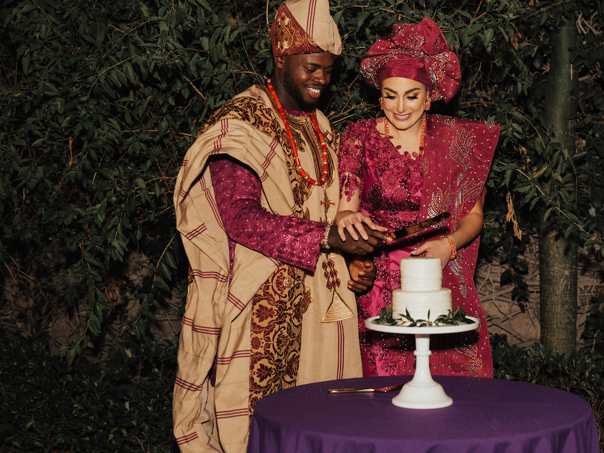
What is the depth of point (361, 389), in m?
2.166
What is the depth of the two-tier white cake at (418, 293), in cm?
207.0
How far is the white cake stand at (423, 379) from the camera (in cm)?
202.1
